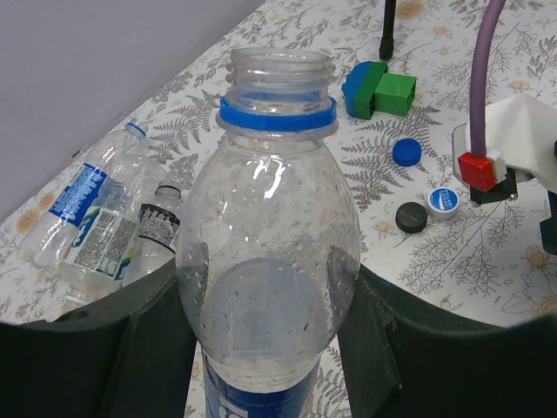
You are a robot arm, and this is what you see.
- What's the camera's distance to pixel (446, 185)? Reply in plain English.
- Approximately 13.9 inches.
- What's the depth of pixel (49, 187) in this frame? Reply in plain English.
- That's 21.4 inches.
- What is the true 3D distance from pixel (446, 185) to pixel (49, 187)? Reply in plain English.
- Somewhere around 22.6 inches.
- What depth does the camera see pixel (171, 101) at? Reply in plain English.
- About 21.6 inches from the camera.
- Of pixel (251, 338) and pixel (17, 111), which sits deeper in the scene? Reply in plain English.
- I think pixel (17, 111).
